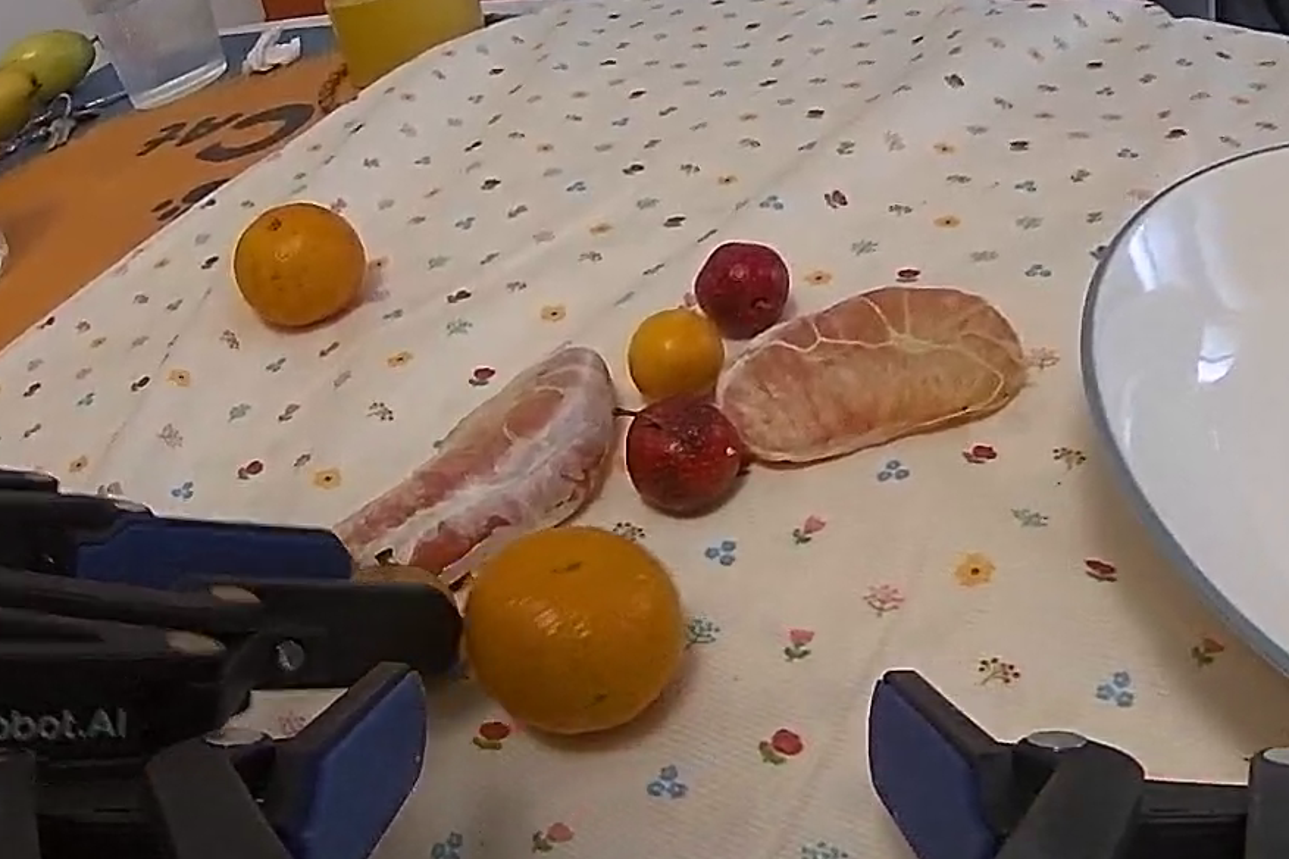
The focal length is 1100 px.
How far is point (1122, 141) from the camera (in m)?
0.343
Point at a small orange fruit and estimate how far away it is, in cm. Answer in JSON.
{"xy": [673, 352], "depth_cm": 26.9}
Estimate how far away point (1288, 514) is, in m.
0.199
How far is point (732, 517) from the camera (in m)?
0.243
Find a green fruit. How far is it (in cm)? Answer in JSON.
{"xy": [53, 53], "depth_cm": 74.5}
